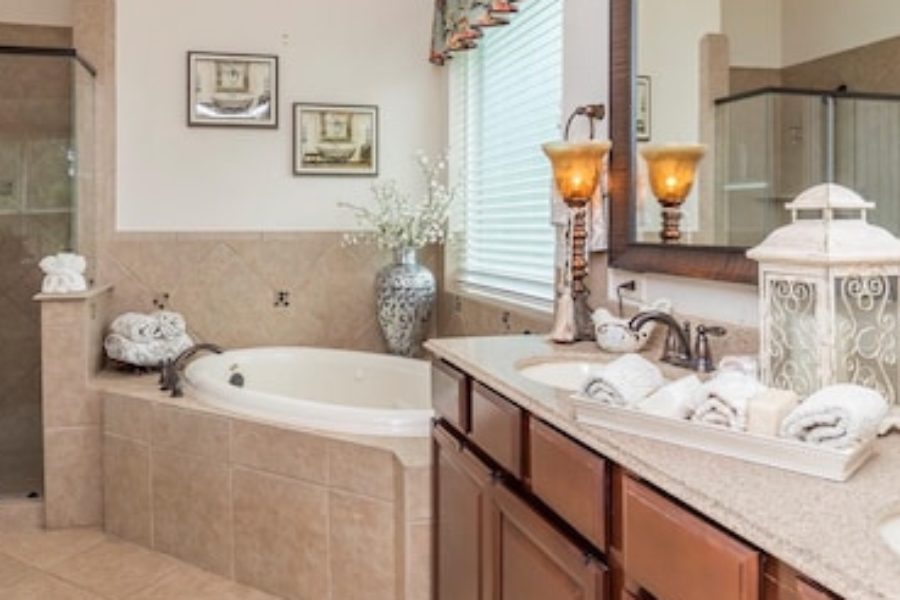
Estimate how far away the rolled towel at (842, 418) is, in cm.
92.6
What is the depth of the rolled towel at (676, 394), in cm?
108.4
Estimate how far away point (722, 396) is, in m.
1.024
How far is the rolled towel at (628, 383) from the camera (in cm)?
120.6
